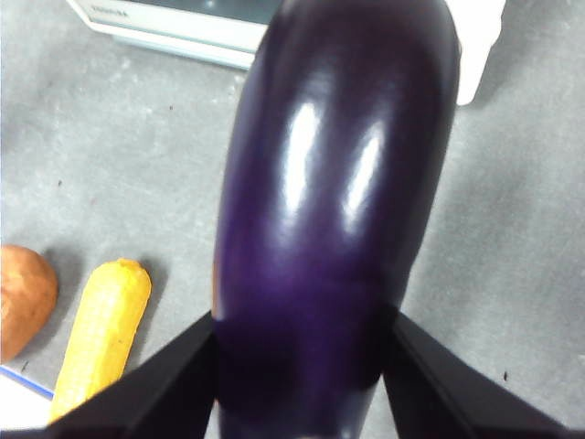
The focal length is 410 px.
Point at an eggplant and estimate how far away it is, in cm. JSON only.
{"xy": [344, 118], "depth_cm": 7.3}
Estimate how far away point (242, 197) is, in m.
0.082
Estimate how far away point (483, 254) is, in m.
0.291
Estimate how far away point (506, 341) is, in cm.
26.9
